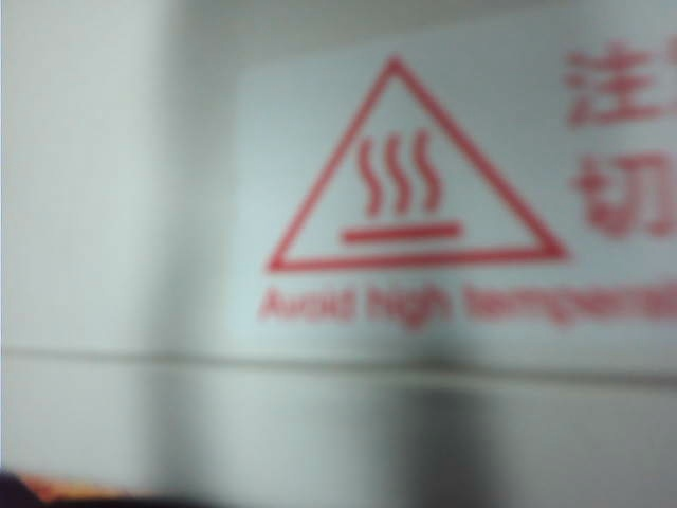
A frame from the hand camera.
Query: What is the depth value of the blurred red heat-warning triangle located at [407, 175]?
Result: about 4.6cm
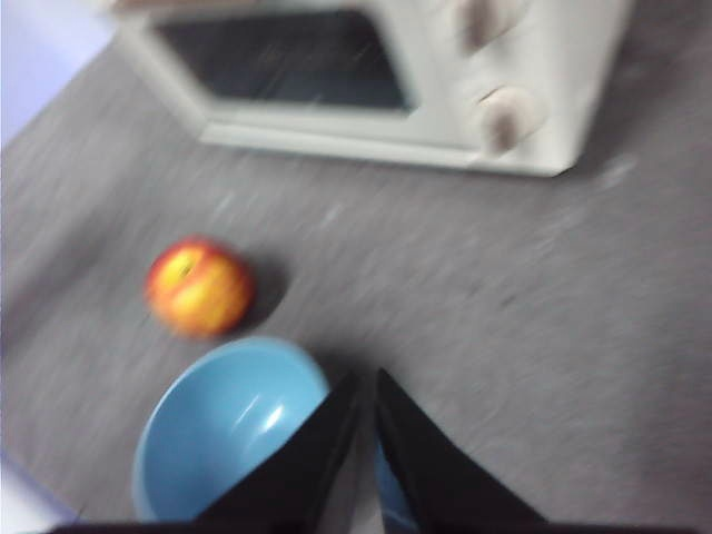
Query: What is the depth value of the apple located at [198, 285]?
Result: about 34.7cm
